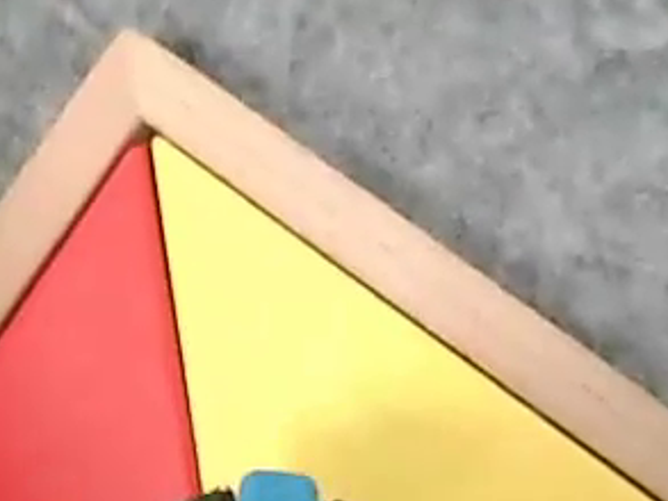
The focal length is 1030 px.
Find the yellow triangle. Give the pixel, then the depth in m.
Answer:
(384,426), 0.138 m

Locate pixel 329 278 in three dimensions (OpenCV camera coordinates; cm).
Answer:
(-0.1, 0.4, 14.1)

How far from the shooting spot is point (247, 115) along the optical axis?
14.5 cm

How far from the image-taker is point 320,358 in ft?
0.46

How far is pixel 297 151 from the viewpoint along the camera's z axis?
144mm

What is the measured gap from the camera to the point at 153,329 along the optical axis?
14.3 cm

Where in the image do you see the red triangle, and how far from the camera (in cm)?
(28, 479), 14.2 cm

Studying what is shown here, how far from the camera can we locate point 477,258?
0.485 feet

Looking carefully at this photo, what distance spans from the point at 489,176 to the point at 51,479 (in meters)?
0.07

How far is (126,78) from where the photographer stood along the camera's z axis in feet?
0.48

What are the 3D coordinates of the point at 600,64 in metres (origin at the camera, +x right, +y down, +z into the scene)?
(0.038, -0.026, 0.149)

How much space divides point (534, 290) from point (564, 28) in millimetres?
37

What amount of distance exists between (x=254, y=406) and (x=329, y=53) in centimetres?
5.2

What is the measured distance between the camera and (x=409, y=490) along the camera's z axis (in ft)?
0.45

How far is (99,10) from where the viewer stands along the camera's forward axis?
0.16 meters
